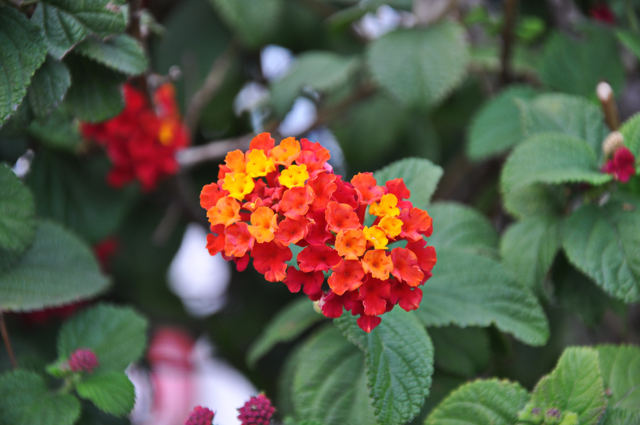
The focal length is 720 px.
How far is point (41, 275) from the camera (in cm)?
20.2
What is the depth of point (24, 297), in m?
0.193
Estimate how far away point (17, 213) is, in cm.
19.3
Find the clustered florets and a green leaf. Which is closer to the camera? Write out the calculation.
Clustered florets: at (321, 227), depth ≈ 16.4 cm
Green leaf: at (481, 298), depth ≈ 20.3 cm
Depths: 16.4 < 20.3
Answer: clustered florets
